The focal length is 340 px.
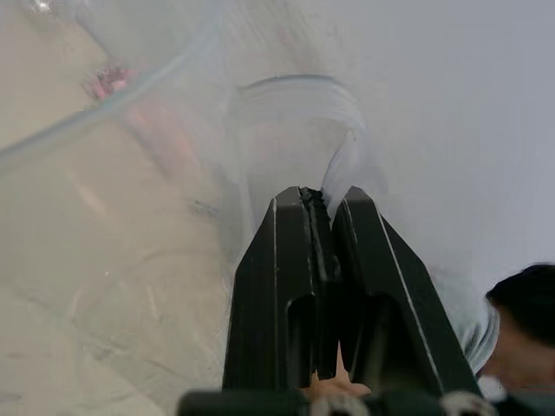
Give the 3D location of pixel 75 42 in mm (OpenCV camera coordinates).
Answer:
(-256, -208, 421)

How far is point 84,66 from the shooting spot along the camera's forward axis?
41.3 centimetres

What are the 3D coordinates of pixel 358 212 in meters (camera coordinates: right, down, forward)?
(0.016, 0.001, 0.069)

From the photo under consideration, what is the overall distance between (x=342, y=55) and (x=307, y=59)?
59mm

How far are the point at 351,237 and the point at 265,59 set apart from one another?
53.8 centimetres

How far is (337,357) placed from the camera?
0.224ft

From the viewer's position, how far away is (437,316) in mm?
61

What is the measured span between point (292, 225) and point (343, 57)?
55.7cm

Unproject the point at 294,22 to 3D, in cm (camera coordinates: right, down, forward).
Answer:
(2.5, -29.8, 54.2)

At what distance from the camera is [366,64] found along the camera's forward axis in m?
0.557

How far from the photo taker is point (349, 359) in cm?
6.7

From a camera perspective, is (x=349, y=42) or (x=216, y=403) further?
(x=349, y=42)

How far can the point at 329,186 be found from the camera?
0.078 meters

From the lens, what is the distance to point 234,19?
0.526 metres

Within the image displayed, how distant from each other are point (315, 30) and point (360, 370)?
22.70 inches

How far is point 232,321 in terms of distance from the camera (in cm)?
6.2

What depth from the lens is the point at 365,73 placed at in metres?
0.561
